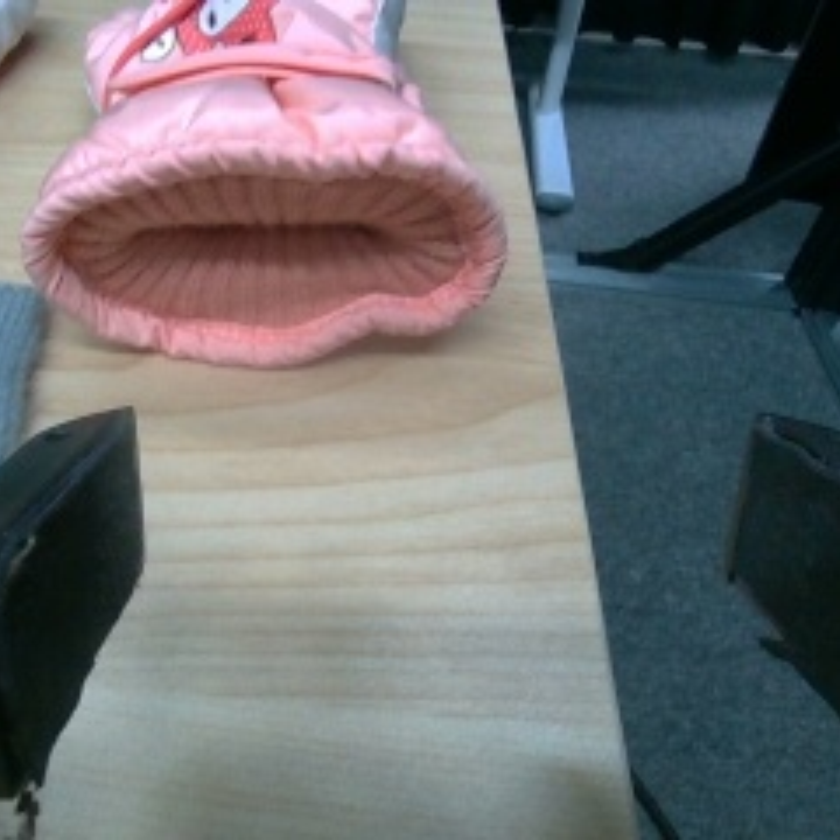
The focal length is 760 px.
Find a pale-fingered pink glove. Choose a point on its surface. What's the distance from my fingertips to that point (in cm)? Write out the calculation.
Where the fingertips would meet: pixel (419, 463), depth ≈ 11.2 cm
Pale-fingered pink glove: pixel (264, 222), depth ≈ 15.8 cm
Forward = object depth - fingertip depth = 15.8 - 11.2 = 4.6 cm
Right of the fingertips ≈ -2.8 cm
Down from the fingertips ≈ -4.7 cm
Total distance = √(forward² + right² + down²) = √(4.6² + (-2.8)² + (-4.7)²) = 7.1 cm
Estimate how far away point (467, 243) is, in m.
0.161
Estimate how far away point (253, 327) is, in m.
0.173
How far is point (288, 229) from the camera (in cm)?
16.4
